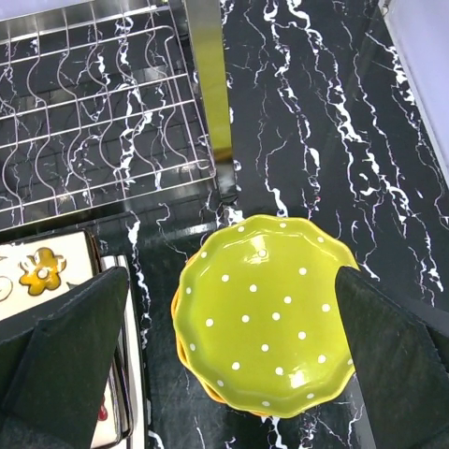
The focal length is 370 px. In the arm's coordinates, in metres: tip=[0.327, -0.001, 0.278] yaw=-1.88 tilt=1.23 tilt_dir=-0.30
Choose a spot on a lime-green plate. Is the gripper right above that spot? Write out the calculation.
Lime-green plate: pixel (256, 322)
Going straight down, the gripper lands at: (244, 330)
Error right in the picture ~ 0.013 m
Error up in the picture ~ 0.008 m
Picture right, in the arm's axes = (cos(yaw), sin(yaw)) = (cos(-1.88), sin(-1.88)) = (-0.304, -0.953)
Picture up, in the arm's axes = (-sin(yaw), cos(yaw)) = (0.953, -0.304)
Move = error right * picture right + error up * picture up = 0.013 * (-0.304, -0.953) + 0.008 * (0.953, -0.304) = (0.004, -0.015) m
Target = tip + move = (0.327, -0.001) + (0.004, -0.015) = (0.331, -0.016) m
Distance to move = sqrt(0.004**2 + (-0.015)**2) = 0.016 m
Lined up (within 0.02 m)? 0.016 < 0.02, so yes
